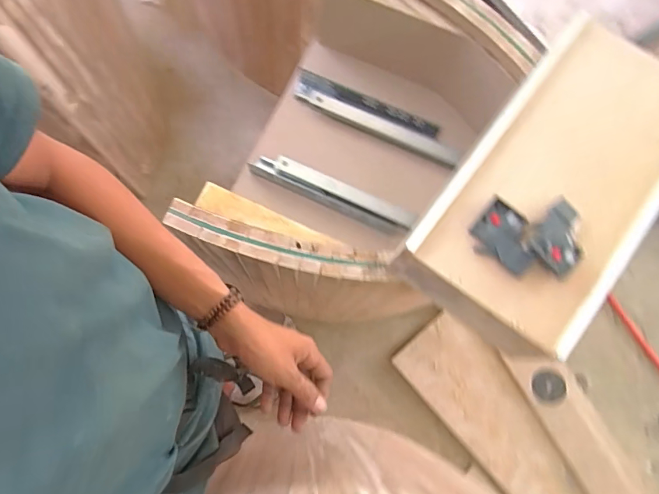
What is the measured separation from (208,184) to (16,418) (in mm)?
506

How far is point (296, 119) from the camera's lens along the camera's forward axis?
924 mm

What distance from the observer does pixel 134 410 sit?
1.068 ft

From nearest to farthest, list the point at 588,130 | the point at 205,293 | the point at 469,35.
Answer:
1. the point at 205,293
2. the point at 588,130
3. the point at 469,35

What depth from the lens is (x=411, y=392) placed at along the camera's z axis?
59.01 inches

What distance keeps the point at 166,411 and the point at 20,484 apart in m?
0.182

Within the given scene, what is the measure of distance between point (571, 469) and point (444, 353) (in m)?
0.535

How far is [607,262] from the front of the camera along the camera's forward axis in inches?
20.46

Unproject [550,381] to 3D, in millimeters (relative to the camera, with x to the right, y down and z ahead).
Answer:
(715, 441, 1510)

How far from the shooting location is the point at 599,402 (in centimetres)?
156.7

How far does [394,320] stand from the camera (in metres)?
1.509

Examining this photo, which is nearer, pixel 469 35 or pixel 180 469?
pixel 180 469

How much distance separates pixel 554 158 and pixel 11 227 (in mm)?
567

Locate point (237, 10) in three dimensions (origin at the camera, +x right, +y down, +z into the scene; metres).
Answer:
(-0.339, -0.864, 1.566)

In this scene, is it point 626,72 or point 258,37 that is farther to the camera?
point 258,37

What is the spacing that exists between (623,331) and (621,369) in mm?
127

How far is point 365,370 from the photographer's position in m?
1.483

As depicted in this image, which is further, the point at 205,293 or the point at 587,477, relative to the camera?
the point at 587,477

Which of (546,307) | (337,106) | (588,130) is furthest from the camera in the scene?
(337,106)

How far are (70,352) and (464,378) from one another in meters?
1.458

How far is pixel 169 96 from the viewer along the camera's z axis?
1858 millimetres

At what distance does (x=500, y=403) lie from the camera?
4.920 ft

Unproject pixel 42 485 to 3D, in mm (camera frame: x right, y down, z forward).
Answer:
(-155, 129, 221)
